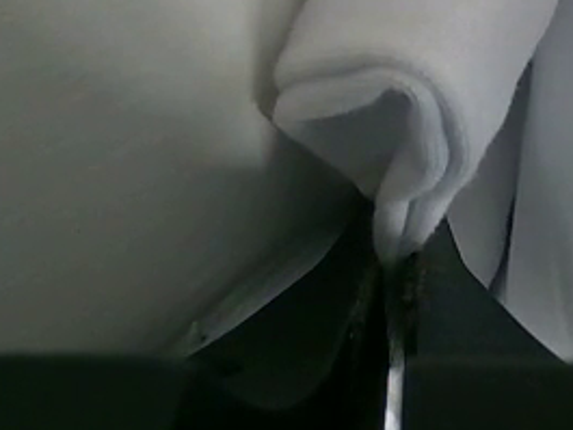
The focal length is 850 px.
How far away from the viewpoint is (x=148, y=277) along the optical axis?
0.330 ft

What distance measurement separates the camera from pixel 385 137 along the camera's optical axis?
10.8cm

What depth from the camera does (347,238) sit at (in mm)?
118

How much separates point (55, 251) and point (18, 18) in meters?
0.025

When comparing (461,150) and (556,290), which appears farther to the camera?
(556,290)

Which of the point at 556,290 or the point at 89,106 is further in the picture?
the point at 556,290

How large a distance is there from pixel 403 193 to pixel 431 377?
0.076 m

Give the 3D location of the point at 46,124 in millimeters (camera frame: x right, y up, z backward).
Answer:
(-20, 8, -76)

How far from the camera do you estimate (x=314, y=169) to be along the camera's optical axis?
0.123 metres

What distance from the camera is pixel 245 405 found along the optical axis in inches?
1.71

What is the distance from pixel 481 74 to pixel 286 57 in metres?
0.025

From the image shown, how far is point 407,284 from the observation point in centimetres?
10.3

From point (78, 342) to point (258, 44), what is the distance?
3.7 cm

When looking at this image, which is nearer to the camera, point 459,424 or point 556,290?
point 459,424

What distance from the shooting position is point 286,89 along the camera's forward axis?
0.102m

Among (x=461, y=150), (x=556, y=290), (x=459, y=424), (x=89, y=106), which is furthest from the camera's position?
(x=556, y=290)

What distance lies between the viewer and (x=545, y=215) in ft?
0.477

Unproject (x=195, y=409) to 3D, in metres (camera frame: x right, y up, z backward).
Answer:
(-0.004, -0.008, -0.039)

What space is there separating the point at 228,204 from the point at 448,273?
1.10 inches

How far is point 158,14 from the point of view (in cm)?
8.0

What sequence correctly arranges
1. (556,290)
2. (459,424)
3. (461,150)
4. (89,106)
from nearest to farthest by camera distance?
(459,424)
(89,106)
(461,150)
(556,290)

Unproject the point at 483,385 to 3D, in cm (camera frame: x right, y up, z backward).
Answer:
(0.8, -0.7, -3.3)

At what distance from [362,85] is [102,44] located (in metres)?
0.033
